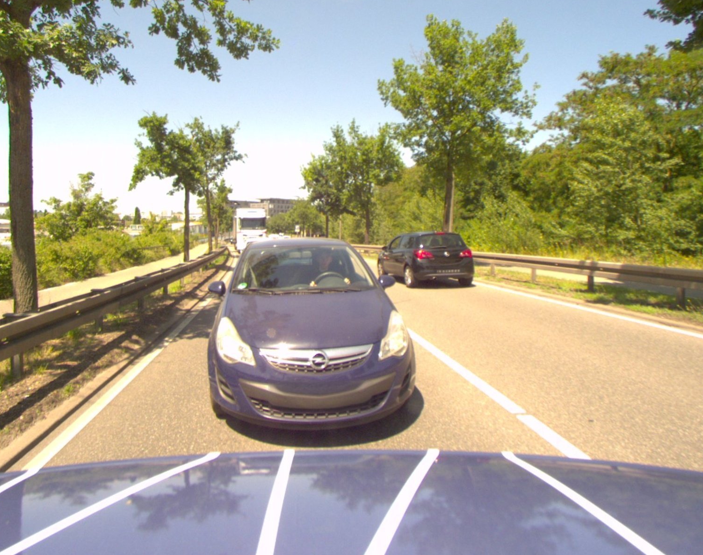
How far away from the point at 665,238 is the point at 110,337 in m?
21.6

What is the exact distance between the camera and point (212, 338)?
348 cm

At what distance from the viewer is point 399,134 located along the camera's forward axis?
1719 centimetres

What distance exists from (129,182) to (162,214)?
102ft

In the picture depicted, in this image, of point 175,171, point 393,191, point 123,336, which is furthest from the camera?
point 393,191

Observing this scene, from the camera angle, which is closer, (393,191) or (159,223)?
(159,223)

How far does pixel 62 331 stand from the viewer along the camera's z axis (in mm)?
4366

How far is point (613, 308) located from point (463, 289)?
12.1 ft

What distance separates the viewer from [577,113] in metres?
24.9

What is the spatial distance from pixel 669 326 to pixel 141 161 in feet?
50.9

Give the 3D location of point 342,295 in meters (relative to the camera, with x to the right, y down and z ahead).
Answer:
(-0.14, 0.18, 4.55)

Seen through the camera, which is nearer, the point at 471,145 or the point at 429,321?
the point at 429,321

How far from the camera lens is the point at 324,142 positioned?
2828 centimetres

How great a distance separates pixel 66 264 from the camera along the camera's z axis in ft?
39.2

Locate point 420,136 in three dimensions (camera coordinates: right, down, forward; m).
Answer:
(2.49, -5.48, 16.59)

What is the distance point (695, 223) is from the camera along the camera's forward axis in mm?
21913

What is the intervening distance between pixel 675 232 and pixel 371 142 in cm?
1608

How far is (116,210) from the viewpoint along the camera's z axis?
821 inches

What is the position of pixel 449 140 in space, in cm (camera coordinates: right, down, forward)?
(383, -566, 1776)

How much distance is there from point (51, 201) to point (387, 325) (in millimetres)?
22832

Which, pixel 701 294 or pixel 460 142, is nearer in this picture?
pixel 701 294

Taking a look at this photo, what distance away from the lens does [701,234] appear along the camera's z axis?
21238 mm

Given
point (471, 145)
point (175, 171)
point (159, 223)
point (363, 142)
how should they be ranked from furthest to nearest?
point (159, 223) > point (363, 142) > point (471, 145) > point (175, 171)
